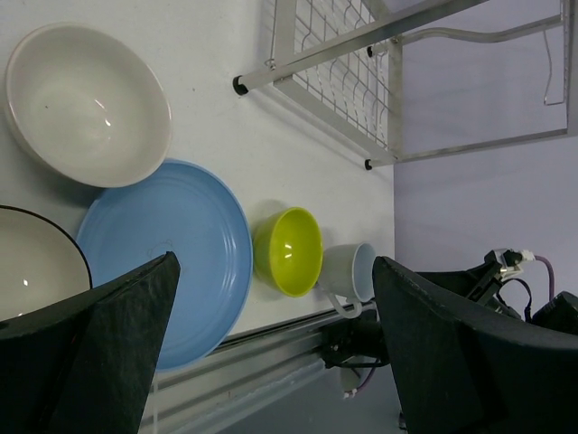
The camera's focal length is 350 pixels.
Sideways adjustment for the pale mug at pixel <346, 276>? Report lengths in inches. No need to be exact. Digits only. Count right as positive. 3
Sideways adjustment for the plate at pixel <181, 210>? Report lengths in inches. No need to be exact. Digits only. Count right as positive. -4
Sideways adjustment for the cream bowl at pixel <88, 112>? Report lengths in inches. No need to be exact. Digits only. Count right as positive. -7
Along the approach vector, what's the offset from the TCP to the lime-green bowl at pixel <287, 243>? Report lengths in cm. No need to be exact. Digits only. 20
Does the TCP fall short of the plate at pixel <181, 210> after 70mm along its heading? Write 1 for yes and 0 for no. 1
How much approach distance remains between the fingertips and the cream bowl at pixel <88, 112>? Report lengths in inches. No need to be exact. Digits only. 7
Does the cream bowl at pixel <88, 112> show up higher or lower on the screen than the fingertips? higher
